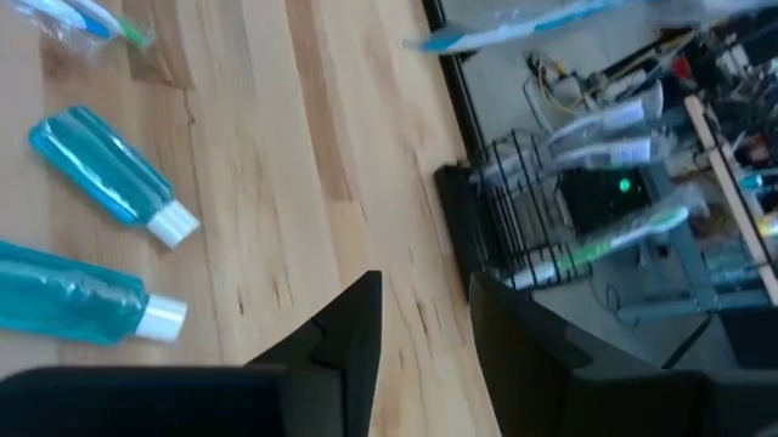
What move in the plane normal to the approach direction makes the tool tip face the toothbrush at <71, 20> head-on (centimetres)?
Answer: 20.2 cm to the left; 8.5 cm up
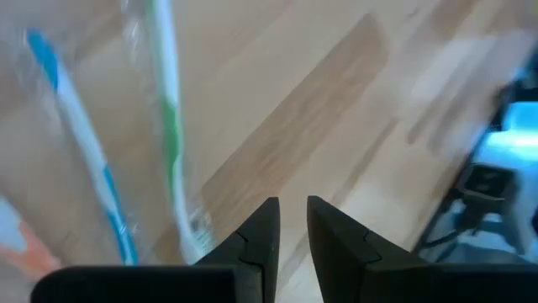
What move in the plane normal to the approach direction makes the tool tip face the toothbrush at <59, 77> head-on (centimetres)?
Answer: 10.5 cm to the left; 4.7 cm up
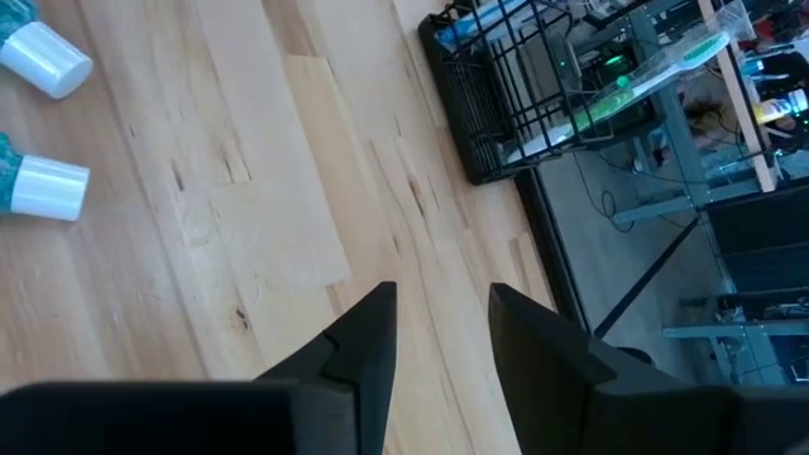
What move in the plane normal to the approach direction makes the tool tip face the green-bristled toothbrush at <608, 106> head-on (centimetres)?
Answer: 15.2 cm to the right; 3.2 cm up
